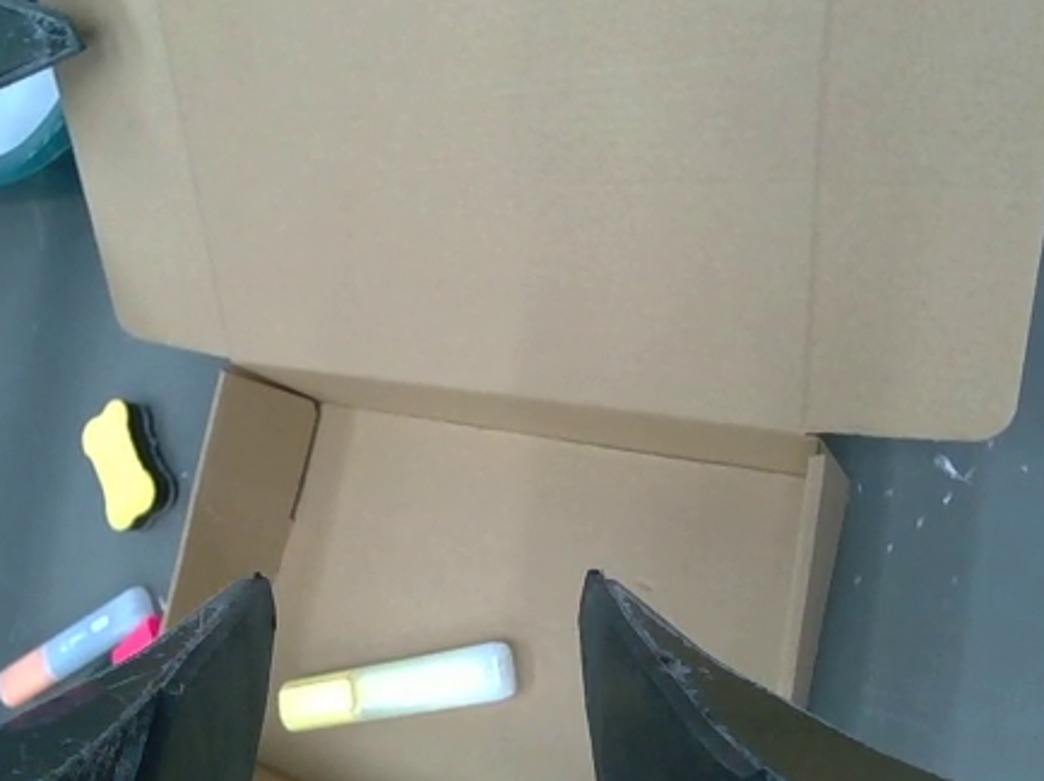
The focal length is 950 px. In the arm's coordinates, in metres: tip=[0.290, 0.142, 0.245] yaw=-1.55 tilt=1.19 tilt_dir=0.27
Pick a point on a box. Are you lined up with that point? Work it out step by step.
Box: pixel (564, 203)
Spot straight below the gripper: (769, 661)
Offset right in the image ≈ -0.029 m
Offset up in the image ≈ 0.139 m
Image right, in the arm's axes = (cos(yaw), sin(yaw)) = (cos(-1.55), sin(-1.55)) = (0.021, -1.000)
Image up, in the arm's axes = (-sin(yaw), cos(yaw)) = (1.000, 0.021)
Move = offset right × image right + offset up × image up = -0.029 × (0.021, -1.000) + 0.139 × (1.000, 0.021) = (0.138, 0.032) m
Goal = tip + move = (0.290, 0.142) + (0.138, 0.032) = (0.428, 0.174) m
Length of the move = √(0.138² + 0.032²) = 0.142 m
Lined up (within 0.02 m)? 0.142 ≥ 0.02, so no
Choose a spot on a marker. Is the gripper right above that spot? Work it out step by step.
Marker: pixel (104, 628)
Spot straight below the gripper: (769, 661)
Offset right in the image ≈ -0.344 m
Offset up in the image ≈ 0.023 m
Image right, in the arm's axes = (cos(yaw), sin(yaw)) = (cos(-1.55), sin(-1.55)) = (0.021, -1.000)
Image up, in the arm's axes = (-sin(yaw), cos(yaw)) = (1.000, 0.021)
Move = offset right × image right + offset up × image up = -0.344 × (0.021, -1.000) + 0.023 × (1.000, 0.021) = (0.016, 0.344) m
Goal = tip + move = (0.290, 0.142) + (0.016, 0.344) = (0.306, 0.486) m
Length of the move = √(0.016² + 0.344²) = 0.344 m
Lined up (within 0.02 m)? 0.344 ≥ 0.02, so no
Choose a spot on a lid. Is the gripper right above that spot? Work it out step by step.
Lid: pixel (672, 150)
Spot straight below the gripper: (769, 661)
Offset right in the image ≈ 0.010 m (measured parallel to the ground, though from here the point appears left of the landing spot)
Offset up in the image ≈ 0.140 m
Image right, in the arm's axes = (cos(yaw), sin(yaw)) = (cos(-1.55), sin(-1.55)) = (0.021, -1.000)
Image up, in the arm's axes = (-sin(yaw), cos(yaw)) = (1.000, 0.021)
Move = offset right × image right + offset up × image up = 0.010 × (0.021, -1.000) + 0.140 × (1.000, 0.021) = (0.140, -0.007) m
Goal = tip + move = (0.290, 0.142) + (0.140, -0.007) = (0.430, 0.135) m
Length of the move = √(0.140² + (-0.007)²) = 0.140 m
Lined up (within 0.02 m)? 0.140 ≥ 0.02, so no
